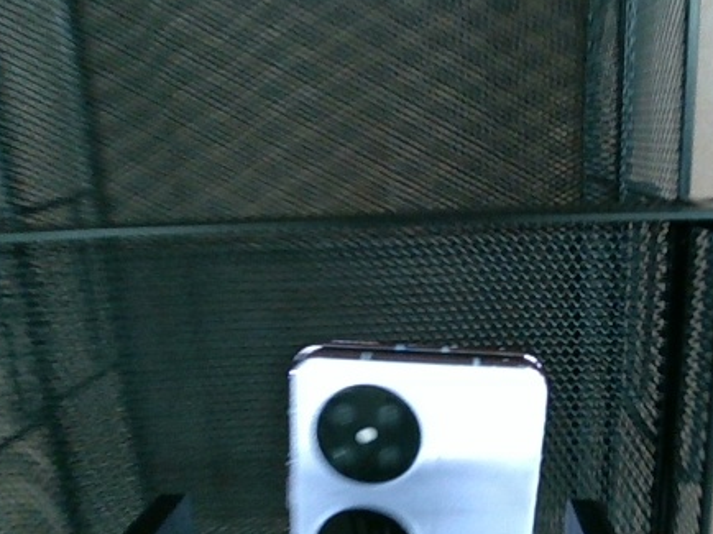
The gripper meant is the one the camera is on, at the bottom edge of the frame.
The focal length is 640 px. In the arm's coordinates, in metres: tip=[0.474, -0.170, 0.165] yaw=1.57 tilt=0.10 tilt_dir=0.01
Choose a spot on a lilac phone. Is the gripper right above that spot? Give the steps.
Lilac phone: pixel (418, 482)
Going straight down, the gripper lands at: (389, 464)
Offset right in the image ≈ 0.009 m
Offset up in the image ≈ -0.006 m
Image right, in the arm's axes = (cos(yaw), sin(yaw)) = (cos(1.57), sin(1.57)) = (0.001, 1.000)
Image up, in the arm's axes = (-sin(yaw), cos(yaw)) = (-1.000, 0.001)
Move = offset right * image right + offset up * image up = 0.009 * (0.001, 1.000) + (-0.006) * (-1.000, 0.001) = (0.006, 0.009) m
Goal = tip + move = (0.474, -0.170) + (0.006, 0.009) = (0.480, -0.161) m
Distance to move = sqrt(0.006^2 + 0.009^2) = 0.011 m
Lined up (within 0.02 m)? 0.011 < 0.02, so yes
